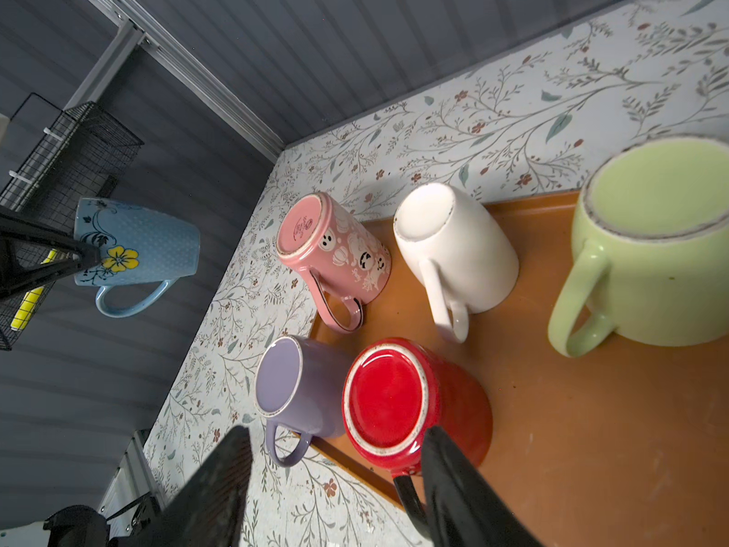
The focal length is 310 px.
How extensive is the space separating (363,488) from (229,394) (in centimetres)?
29.0

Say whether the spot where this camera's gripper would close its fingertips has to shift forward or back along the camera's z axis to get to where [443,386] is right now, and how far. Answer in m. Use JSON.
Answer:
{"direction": "forward", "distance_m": 0.108}

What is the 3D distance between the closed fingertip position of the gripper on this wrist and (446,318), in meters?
0.168

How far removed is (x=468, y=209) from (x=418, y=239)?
0.041 m

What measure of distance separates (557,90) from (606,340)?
25.3 centimetres

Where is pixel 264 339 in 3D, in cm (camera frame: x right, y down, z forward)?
(-16.2, 9.9, 48.2)

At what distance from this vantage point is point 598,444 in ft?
0.677

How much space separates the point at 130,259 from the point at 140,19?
2.023 ft

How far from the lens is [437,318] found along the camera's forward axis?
0.250 metres

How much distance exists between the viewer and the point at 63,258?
0.240 metres

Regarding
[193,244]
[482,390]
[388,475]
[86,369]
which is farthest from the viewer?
[86,369]

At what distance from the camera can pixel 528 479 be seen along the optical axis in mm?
220

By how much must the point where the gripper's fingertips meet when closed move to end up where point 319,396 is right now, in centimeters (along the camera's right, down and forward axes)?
(-3.6, 5.7, 18.8)

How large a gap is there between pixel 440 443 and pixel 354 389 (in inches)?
6.01

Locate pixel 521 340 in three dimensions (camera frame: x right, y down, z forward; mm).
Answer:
(125, 50, 259)

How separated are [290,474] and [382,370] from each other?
0.711ft

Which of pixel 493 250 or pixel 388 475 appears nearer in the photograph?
pixel 493 250

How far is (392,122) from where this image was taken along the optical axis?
51.0 centimetres

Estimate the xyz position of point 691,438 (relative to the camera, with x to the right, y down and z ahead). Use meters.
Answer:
(0.179, 0.085, 0.187)

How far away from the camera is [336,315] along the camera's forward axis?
393 millimetres

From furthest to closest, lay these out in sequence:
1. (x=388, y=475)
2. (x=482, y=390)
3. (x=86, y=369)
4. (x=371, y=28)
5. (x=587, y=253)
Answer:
(x=86, y=369)
(x=371, y=28)
(x=388, y=475)
(x=482, y=390)
(x=587, y=253)

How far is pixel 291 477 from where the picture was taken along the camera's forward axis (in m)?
0.343

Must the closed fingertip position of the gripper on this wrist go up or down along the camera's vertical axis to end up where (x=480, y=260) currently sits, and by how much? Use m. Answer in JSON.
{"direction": "up", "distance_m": 0.058}

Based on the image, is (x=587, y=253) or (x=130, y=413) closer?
(x=587, y=253)

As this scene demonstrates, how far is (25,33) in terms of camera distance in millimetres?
486

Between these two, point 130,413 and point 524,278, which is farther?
point 130,413

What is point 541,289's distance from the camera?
0.266 metres
